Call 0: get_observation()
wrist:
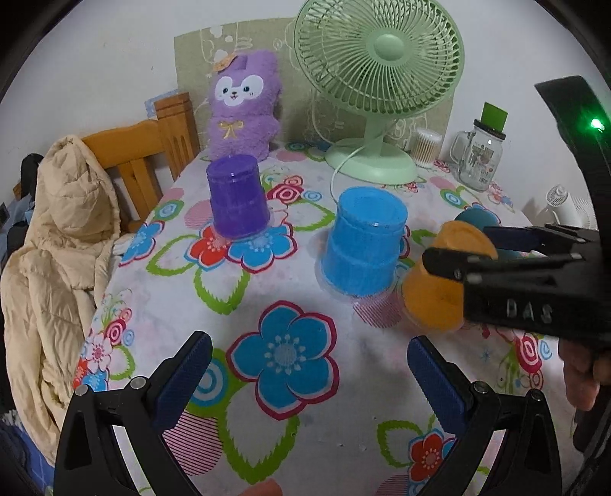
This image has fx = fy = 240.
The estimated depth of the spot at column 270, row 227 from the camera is 27 cm.
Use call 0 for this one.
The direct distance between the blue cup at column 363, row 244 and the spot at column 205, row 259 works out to 16 cm.
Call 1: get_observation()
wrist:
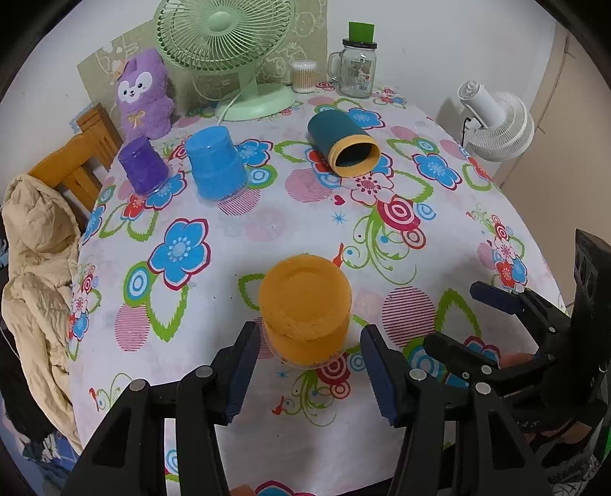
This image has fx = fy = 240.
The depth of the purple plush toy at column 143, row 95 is 29 cm.
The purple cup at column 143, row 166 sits 25 cm from the camera.
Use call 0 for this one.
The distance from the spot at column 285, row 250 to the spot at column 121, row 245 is 48 cm.
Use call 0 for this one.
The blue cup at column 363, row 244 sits 16 cm from the camera.
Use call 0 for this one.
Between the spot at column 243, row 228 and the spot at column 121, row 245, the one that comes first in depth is the spot at column 243, row 228.
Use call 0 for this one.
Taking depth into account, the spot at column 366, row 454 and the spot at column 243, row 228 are 23 cm apart.
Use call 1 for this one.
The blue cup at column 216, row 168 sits 23 cm from the camera.
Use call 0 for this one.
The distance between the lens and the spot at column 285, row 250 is 24 cm.
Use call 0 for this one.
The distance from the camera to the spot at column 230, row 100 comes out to 31 cm.
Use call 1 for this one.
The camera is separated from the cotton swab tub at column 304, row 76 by 40 cm.
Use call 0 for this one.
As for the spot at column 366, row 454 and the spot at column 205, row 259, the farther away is the spot at column 205, row 259.
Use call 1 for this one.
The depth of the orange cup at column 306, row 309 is 13 cm.
